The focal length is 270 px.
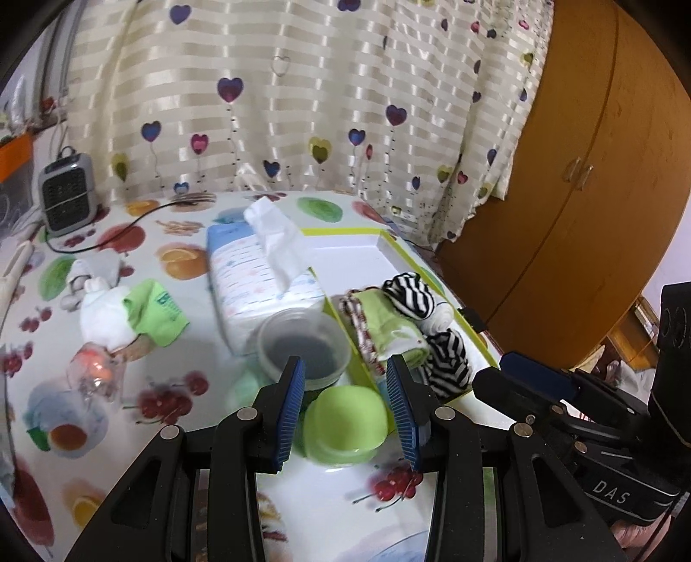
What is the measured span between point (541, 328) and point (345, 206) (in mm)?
819

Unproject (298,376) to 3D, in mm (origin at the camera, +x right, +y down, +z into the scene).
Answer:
(-19, 33, 104)

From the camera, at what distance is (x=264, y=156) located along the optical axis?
565 mm

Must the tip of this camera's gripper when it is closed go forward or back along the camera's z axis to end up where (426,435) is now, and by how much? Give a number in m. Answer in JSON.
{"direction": "back", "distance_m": 0.061}

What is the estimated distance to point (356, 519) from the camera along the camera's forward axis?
0.483ft

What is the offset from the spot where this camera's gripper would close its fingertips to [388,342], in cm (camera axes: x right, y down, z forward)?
(3.6, 0.6, 8.6)

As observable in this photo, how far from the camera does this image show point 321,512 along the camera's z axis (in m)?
0.148

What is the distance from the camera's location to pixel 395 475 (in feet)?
0.597

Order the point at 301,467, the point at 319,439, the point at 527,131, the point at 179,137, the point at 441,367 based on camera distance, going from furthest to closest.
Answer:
the point at 527,131 > the point at 179,137 > the point at 441,367 > the point at 301,467 > the point at 319,439

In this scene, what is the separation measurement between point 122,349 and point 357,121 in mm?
658

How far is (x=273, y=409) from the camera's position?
0.266 ft

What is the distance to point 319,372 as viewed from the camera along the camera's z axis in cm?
17.6

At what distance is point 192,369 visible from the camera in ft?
0.668

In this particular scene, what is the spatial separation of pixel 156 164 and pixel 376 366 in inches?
22.93

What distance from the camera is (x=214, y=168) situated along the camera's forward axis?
1.701 ft

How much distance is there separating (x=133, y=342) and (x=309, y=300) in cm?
18.5

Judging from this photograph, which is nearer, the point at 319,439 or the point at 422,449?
the point at 422,449

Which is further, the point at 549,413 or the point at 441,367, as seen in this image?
the point at 441,367

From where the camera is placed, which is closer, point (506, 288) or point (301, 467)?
point (301, 467)

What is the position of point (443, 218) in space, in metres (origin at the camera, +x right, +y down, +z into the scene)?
(0.389, -0.297, 0.971)

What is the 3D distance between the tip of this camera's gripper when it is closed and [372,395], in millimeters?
55

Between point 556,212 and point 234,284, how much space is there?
96.2 cm

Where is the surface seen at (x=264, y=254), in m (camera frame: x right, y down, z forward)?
(-0.072, -0.035, 0.230)

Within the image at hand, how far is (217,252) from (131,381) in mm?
150

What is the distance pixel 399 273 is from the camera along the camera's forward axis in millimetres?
392

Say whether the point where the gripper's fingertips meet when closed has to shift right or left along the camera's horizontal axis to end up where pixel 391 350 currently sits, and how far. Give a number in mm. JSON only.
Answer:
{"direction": "right", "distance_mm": 38}

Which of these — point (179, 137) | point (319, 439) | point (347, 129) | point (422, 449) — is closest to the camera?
point (422, 449)
